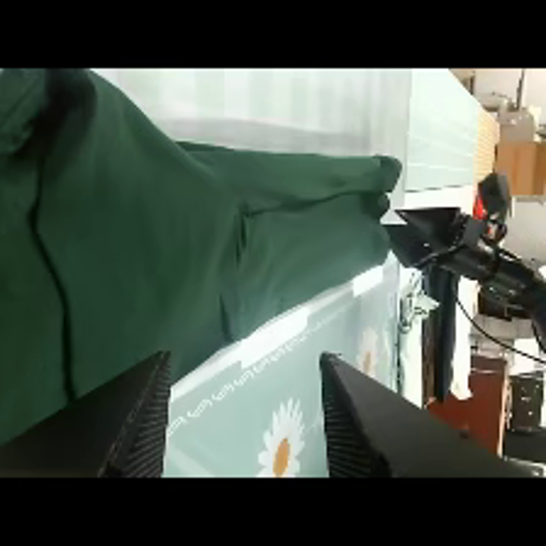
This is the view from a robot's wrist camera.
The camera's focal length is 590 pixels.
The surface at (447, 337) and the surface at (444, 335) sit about 0.009 metres from each other.
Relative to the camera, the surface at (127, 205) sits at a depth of 0.280 metres.
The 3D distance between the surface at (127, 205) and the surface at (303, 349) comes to 0.355 metres.
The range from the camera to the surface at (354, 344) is 0.762 metres.
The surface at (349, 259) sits 0.638 metres from the camera.
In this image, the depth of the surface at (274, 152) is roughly 0.491 metres.
